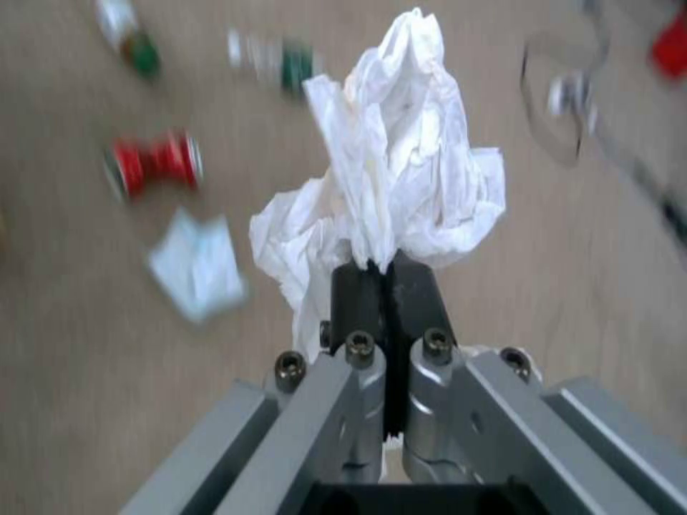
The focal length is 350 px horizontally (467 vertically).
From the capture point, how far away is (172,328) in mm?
433

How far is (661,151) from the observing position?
1146 mm

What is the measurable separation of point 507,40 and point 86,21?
1.003 metres

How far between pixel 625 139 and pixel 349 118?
1320 mm

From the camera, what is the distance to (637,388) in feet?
2.425

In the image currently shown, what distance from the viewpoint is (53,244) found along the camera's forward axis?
0.413 meters

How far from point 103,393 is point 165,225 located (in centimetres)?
17.1

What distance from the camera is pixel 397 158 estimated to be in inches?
4.80

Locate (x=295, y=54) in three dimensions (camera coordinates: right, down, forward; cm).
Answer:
(-8.9, -28.0, 63.9)

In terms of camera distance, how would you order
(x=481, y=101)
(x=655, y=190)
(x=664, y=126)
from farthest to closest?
1. (x=664, y=126)
2. (x=655, y=190)
3. (x=481, y=101)

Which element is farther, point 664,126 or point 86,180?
point 664,126

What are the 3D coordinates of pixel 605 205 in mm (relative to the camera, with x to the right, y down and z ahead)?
(695, -102, 921)

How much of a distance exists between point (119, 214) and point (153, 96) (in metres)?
0.157

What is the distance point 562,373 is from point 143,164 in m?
0.765

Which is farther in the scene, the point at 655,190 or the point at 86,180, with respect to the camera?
the point at 655,190

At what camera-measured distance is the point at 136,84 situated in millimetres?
519

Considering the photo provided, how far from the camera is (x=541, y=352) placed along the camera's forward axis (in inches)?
26.25

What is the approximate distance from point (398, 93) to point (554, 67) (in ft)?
3.907

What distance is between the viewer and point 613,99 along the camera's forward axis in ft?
3.738

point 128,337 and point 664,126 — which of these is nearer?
point 128,337

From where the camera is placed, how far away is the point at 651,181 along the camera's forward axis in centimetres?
105.6

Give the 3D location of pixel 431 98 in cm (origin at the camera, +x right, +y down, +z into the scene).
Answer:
(3.1, -4.3, 12.5)

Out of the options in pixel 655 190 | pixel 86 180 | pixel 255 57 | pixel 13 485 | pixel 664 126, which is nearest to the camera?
pixel 13 485
